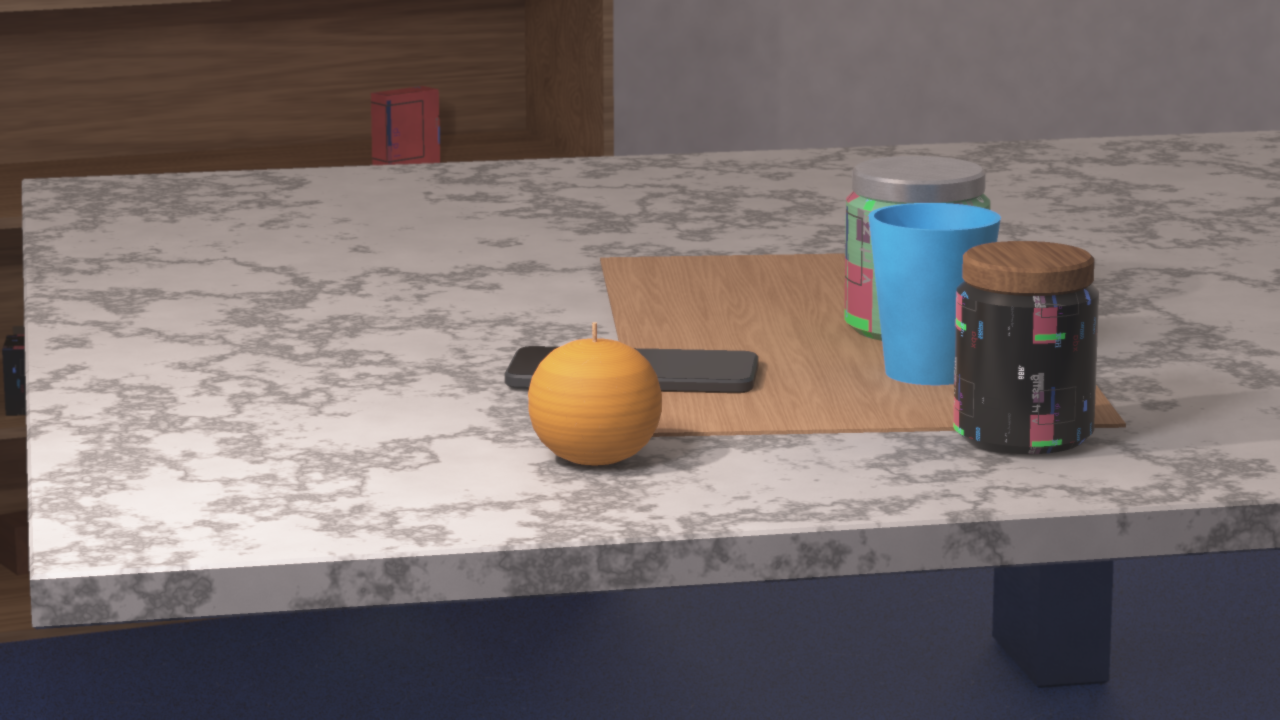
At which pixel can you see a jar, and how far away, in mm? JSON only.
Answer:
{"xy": [1026, 347], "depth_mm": 1687}

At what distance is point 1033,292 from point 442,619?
6.011 feet

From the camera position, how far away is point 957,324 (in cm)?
171.7

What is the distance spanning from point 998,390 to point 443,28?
204.8cm

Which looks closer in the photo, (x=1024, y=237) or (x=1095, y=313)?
(x=1095, y=313)

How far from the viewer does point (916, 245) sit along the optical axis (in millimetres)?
1815

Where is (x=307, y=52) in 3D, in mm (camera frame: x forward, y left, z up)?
(3618, 376, 348)

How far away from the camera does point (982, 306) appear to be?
169.2cm

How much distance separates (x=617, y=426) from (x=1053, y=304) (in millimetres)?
239

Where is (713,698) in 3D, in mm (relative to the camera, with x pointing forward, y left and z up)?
(3206, -74, -339)

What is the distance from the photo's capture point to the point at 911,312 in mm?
1831

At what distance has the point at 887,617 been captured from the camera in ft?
11.289

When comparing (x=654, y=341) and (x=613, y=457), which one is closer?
(x=613, y=457)

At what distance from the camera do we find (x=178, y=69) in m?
3.574

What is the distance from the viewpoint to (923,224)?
6.171 ft

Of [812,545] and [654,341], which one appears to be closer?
[812,545]

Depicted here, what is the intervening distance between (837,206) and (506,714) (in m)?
0.989

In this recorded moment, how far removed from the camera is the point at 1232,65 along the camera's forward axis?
18.432 feet
